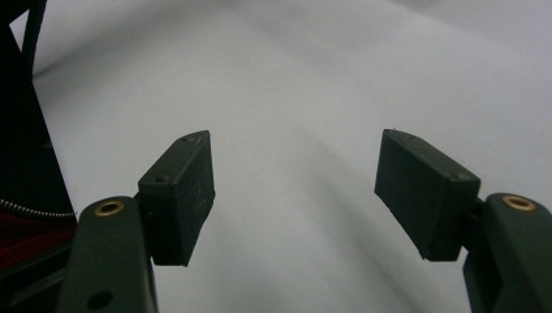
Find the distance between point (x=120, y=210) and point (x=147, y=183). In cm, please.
I'd say 1.0 centimetres.
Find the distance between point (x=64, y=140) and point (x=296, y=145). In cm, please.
I'd say 21.0 centimetres.
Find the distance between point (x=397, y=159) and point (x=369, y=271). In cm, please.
I'd say 6.4 centimetres.
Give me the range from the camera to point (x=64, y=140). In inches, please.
It's 9.7 inches away.
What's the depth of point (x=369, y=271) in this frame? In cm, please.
Roughly 12.9 centimetres.
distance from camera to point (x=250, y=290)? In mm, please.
Its depth is about 141 millimetres.
